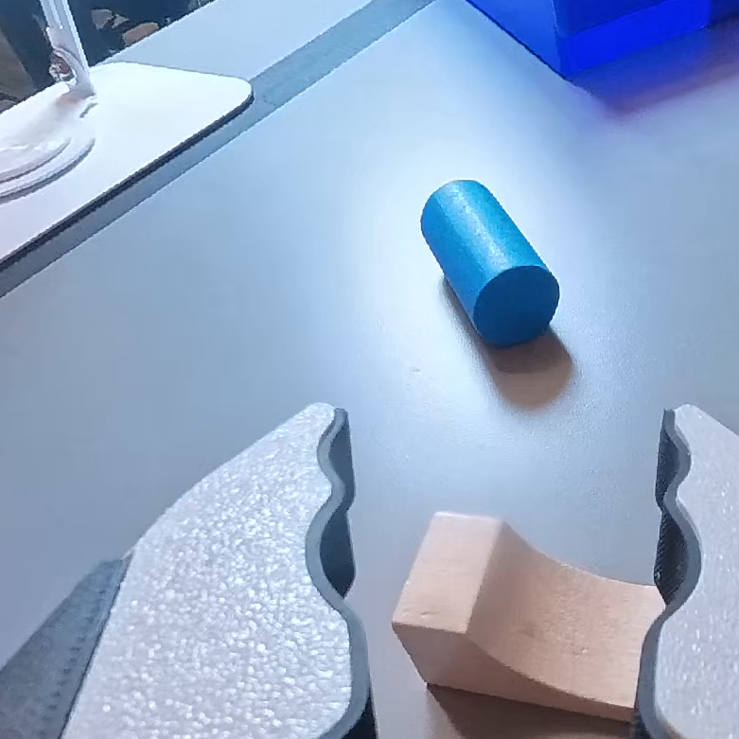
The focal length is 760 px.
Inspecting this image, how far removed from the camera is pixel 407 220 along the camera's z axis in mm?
327

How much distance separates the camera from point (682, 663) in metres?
0.07

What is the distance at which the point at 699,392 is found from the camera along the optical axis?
209 millimetres

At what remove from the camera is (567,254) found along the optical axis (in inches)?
10.90

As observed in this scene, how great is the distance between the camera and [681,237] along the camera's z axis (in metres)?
0.27
